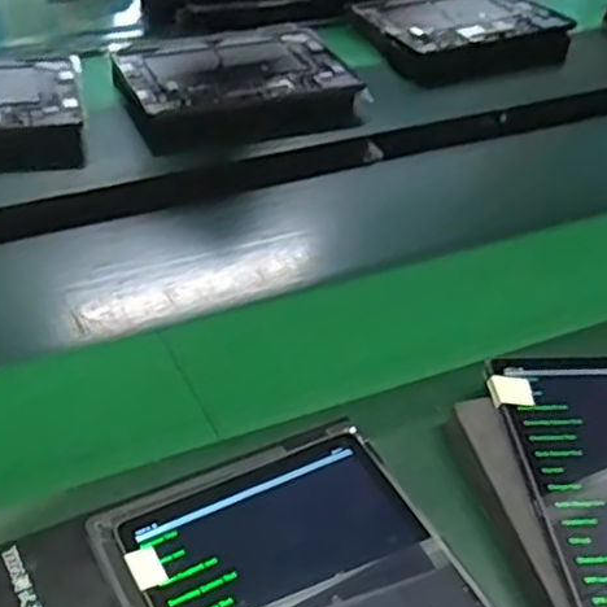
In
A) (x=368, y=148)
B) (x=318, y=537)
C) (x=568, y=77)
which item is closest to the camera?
(x=318, y=537)

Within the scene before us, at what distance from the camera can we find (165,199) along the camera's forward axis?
859 mm

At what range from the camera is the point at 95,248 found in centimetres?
103.5

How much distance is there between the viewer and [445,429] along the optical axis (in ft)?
1.870

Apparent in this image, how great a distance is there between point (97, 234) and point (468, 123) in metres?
0.472

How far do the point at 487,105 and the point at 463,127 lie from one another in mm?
163

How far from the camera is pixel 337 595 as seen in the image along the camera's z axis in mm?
423

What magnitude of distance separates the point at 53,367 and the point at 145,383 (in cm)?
7.4

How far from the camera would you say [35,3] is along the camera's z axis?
1348mm

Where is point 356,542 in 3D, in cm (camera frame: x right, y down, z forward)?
(3.0, 14.1, 45.1)

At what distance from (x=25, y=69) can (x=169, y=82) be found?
0.544 ft

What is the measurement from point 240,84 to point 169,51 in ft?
0.380

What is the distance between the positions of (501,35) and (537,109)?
0.176m

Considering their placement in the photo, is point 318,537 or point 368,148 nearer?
point 318,537

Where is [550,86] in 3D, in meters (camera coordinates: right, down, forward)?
(0.323, -0.277, 1.149)

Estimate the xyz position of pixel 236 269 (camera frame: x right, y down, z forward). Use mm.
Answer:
(-62, -27, 721)

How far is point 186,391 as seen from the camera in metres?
0.585

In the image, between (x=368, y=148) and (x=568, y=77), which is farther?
(x=568, y=77)

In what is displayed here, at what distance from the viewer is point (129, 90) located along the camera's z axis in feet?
3.025

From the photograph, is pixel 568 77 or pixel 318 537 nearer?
pixel 318 537

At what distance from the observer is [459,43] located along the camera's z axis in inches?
42.99

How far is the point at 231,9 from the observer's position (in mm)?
1150

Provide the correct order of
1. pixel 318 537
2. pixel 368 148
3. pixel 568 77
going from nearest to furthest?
1. pixel 318 537
2. pixel 368 148
3. pixel 568 77
